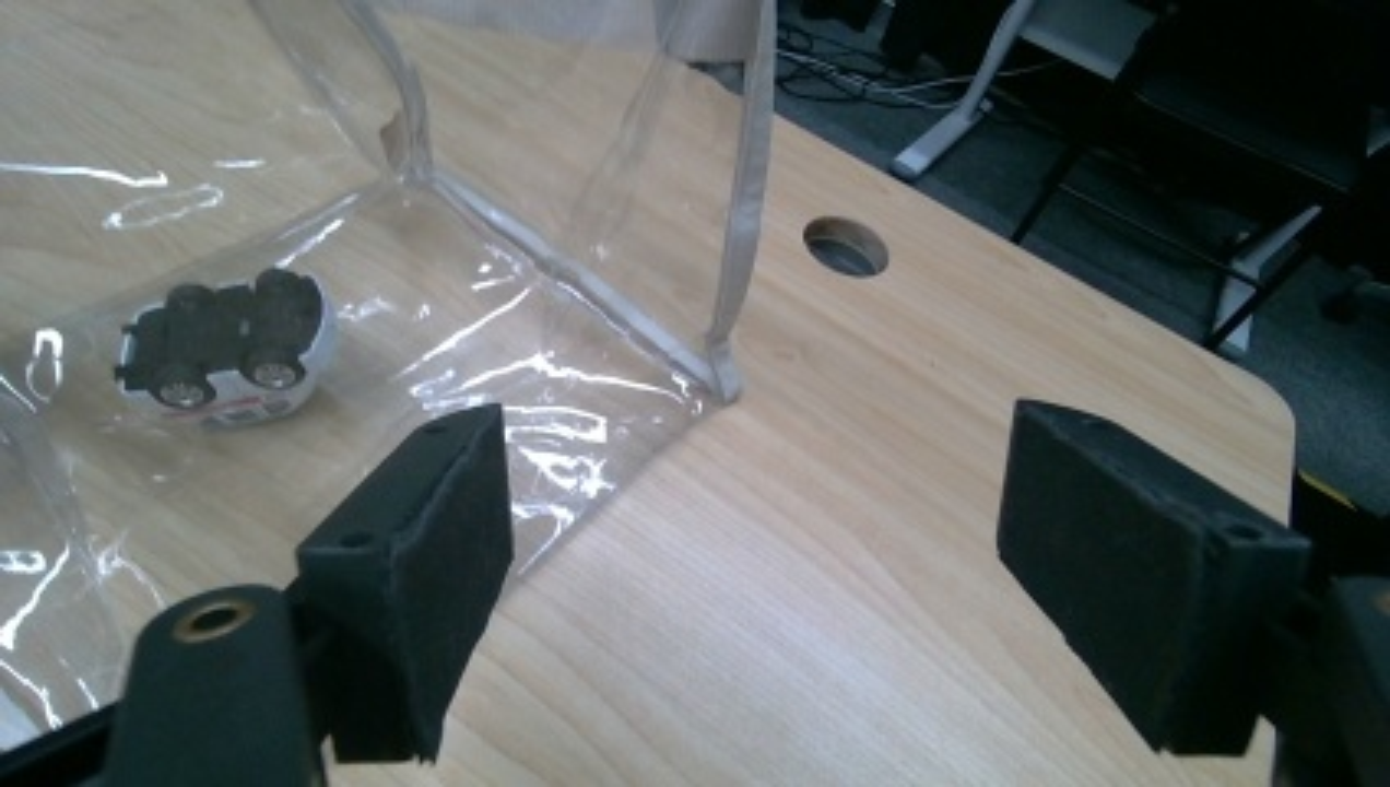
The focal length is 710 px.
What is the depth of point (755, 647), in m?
0.245
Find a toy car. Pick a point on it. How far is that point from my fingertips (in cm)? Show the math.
Where the fingertips would meet: pixel (749, 448), depth ≈ 11.2 cm
Toy car: pixel (227, 345), depth ≈ 22.9 cm
Ahead = object depth − fingertip depth = 22.9 − 11.2 = 11.7 cm
Right of the fingertips ≈ -16.0 cm
Down from the fingertips ≈ -2.4 cm
Straight-line distance = √(ahead² + right² + down²) = √(11.7² + (-16.0)² + (-2.4)²) = 20.0 cm
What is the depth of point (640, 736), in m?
0.221
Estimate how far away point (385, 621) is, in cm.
6.4
